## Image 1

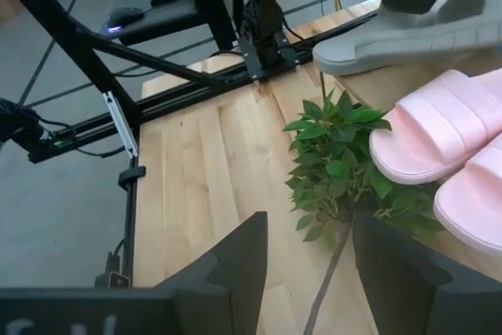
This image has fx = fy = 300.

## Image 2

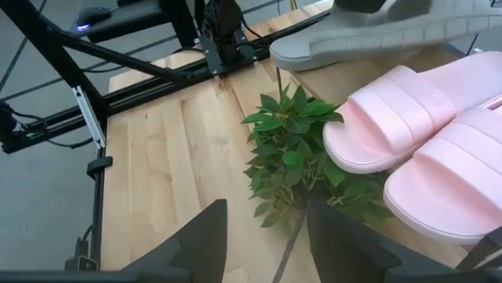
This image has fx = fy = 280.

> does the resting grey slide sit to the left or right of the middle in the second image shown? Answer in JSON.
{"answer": "right"}
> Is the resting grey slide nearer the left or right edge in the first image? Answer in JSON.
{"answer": "right"}
